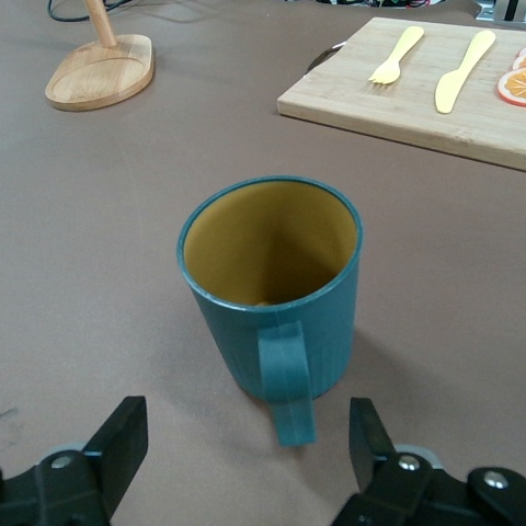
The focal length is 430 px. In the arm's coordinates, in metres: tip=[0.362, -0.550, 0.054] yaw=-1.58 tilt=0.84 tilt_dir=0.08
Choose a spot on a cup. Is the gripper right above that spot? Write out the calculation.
Cup: pixel (271, 296)
Going straight down, the gripper lands at: (268, 478)
Error right in the picture ≈ 0.003 m
Error up in the picture ≈ 0.106 m
Picture right, in the arm's axes = (cos(yaw), sin(yaw)) = (cos(-1.58), sin(-1.58)) = (-0.009, -1.000)
Picture up, in the arm's axes = (-sin(yaw), cos(yaw)) = (1.000, -0.009)
Move = error right * picture right + error up * picture up = 0.003 * (-0.009, -1.000) + 0.106 * (1.000, -0.009) = (0.106, -0.004) m
New position = tip + move = (0.362, -0.550) + (0.106, -0.004) = (0.468, -0.554) m
Length of the move = sqrt(0.106^2 + (-0.004)^2) = 0.106 m
Lined up (within 0.02 m)? 0.106 >= 0.02, so no
